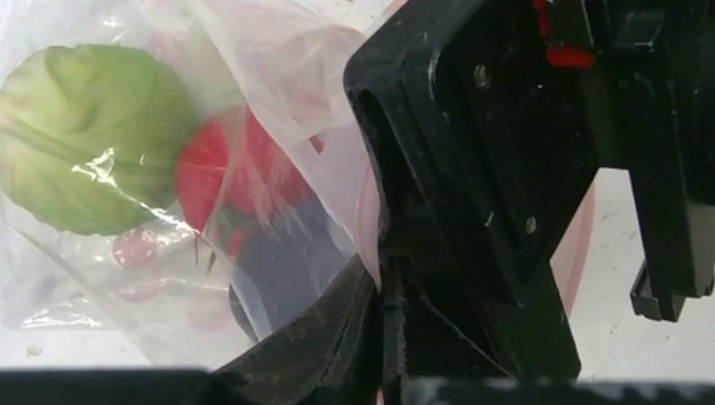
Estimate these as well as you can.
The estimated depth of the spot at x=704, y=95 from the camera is 107mm.
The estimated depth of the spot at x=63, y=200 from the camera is 304mm.
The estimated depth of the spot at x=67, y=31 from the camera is 379mm.
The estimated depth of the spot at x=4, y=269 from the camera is 380mm.
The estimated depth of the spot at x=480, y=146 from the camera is 94mm.
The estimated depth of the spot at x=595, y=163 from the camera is 122mm.
